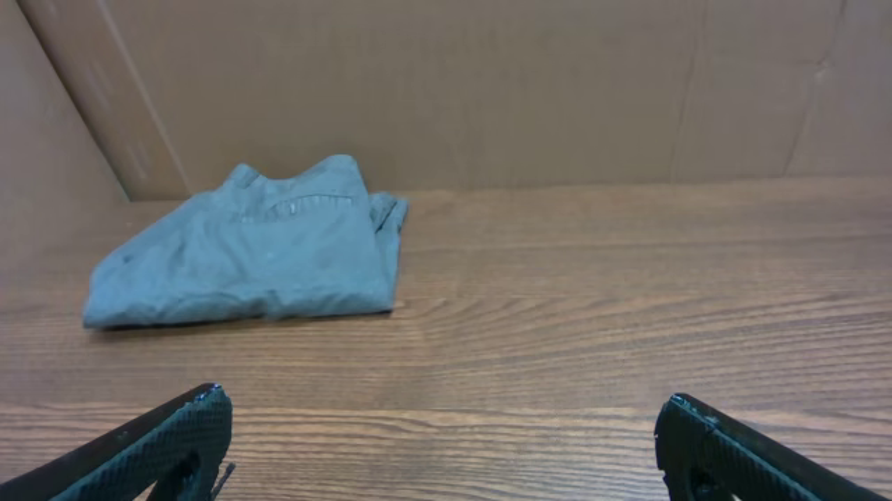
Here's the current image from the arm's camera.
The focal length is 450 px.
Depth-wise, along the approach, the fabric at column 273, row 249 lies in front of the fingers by 12.7 in.
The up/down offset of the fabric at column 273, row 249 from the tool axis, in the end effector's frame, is 4.7 in down.
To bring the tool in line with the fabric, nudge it left.
